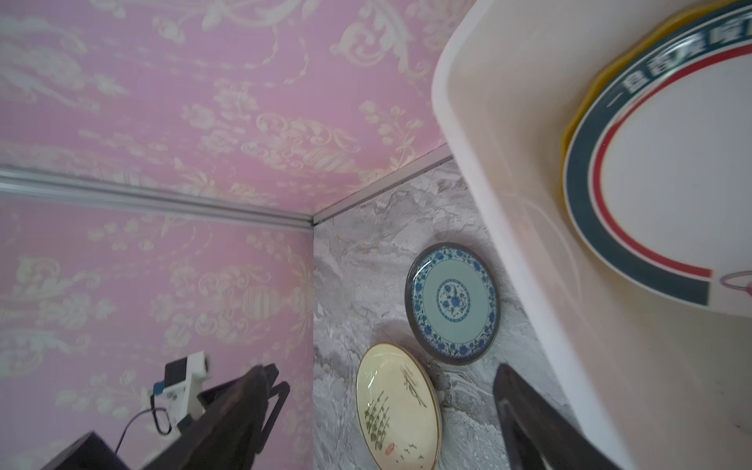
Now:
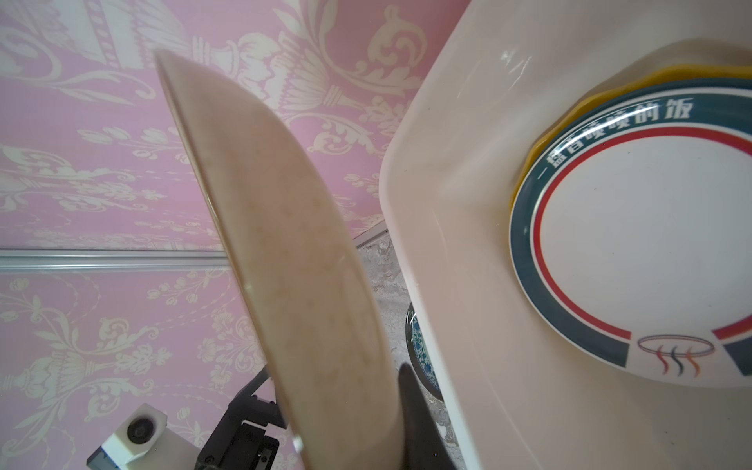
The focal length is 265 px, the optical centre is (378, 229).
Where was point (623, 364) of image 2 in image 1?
[704, 302]
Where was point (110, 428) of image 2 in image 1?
[27, 391]
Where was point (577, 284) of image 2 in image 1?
[643, 223]
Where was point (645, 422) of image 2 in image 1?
[693, 374]
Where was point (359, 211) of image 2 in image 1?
[361, 161]
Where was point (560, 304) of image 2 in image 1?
[622, 245]
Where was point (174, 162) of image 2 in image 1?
[148, 31]
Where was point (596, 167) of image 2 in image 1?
[682, 93]
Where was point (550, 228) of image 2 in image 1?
[613, 164]
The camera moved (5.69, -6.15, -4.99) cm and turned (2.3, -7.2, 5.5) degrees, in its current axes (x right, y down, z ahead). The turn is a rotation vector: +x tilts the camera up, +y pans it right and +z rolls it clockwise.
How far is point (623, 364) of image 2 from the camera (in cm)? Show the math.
In image 1: (704, 302)
Lens distortion: small
With the camera's turn undone = (704, 302) rotated by (-2.3, 7.2, -5.5) degrees = (816, 289)
Shift in x = 816 - 623 = 193 px
Pixels from centre = 816 - 378 = 438 px
Depth = (focal length * move right - pixels from centre * move ahead) / shift = (265 * 5.69 - 438 * (-4.99)) / 193 = (1507.85 - (-2185.62)) / 193 = 3693.47 / 193 = 19.1 cm
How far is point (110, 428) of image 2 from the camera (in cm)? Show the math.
In image 1: (27, 391)
Lens distortion: small, but non-square pixels can throw off triangulation
Estimated depth ~ 52.2 cm
